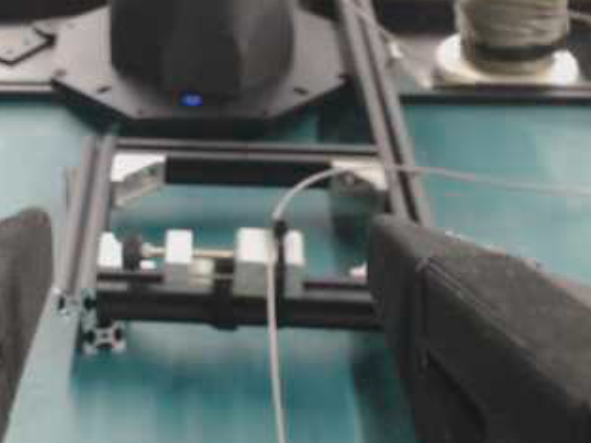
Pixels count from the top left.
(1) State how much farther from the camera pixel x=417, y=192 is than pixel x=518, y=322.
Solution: Roughly 0.556 m.
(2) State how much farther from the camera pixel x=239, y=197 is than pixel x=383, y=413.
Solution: Roughly 0.143 m.
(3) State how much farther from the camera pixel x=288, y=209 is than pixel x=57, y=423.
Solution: Roughly 0.163 m.
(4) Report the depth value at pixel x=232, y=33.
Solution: I'd say 0.758 m.
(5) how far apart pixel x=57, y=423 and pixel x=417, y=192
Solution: It comes to 0.245 m.
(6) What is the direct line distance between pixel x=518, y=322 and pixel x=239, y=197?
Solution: About 0.592 m apart.
